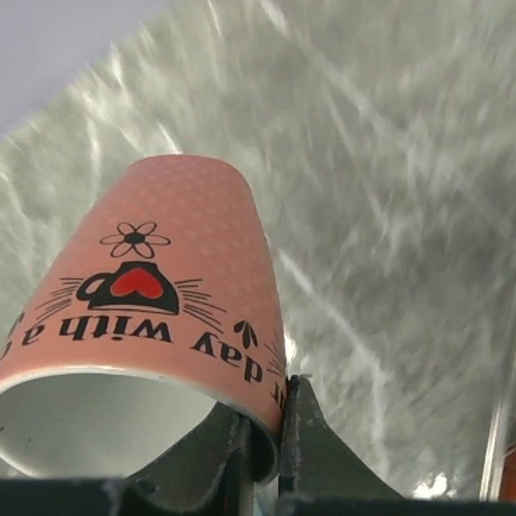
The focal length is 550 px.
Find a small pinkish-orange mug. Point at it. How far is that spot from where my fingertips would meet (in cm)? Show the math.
Where the fingertips would meet: pixel (276, 387), depth ≈ 14.9 cm
Small pinkish-orange mug: pixel (150, 325), depth ≈ 10.9 cm
Ahead = object depth − fingertip depth = 10.9 − 14.9 = -4.0 cm
Right of the fingertips ≈ -2.4 cm
Down from the fingertips ≈ -1.7 cm
Distance = √(ahead² + right² + down²) = √((-4.0)² + (-2.4)² + (-1.7)²) = 5.0 cm
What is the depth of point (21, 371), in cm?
10.5
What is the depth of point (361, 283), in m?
0.331
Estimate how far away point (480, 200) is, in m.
0.320
